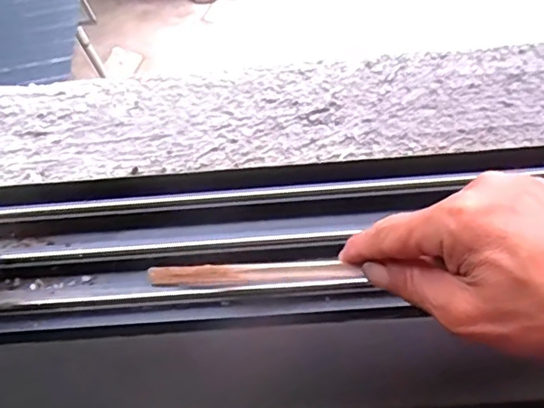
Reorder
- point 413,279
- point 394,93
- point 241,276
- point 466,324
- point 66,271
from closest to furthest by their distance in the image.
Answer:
point 466,324 < point 413,279 < point 241,276 < point 66,271 < point 394,93

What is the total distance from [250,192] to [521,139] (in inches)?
7.92

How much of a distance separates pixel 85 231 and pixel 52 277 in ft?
0.126

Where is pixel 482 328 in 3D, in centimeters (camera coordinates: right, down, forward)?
(9.6, 5.7, 26.1)

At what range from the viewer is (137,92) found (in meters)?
0.476

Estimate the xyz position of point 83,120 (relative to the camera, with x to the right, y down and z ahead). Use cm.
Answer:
(-14.6, -6.4, 46.6)

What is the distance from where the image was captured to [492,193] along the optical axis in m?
0.265

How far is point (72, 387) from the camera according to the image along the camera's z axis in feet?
4.545

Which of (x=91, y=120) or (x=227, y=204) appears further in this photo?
(x=91, y=120)

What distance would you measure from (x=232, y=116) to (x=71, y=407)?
1171mm

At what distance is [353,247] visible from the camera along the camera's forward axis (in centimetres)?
32.0

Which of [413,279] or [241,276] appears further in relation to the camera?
[241,276]

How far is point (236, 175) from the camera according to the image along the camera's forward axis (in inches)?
16.16

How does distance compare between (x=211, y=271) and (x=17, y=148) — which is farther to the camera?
(x=17, y=148)

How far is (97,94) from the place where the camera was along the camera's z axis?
0.473m

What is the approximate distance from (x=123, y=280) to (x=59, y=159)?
121 mm

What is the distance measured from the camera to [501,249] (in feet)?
0.824

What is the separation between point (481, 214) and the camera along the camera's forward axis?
0.257 metres

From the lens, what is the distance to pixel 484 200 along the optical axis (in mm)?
261

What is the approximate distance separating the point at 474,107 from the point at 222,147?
0.192 metres

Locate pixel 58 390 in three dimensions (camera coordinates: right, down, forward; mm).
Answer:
(-511, 446, 1397)

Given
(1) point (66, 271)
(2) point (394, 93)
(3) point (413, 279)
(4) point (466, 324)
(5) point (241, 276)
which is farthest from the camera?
(2) point (394, 93)

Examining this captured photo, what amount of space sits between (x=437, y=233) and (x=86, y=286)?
0.243m
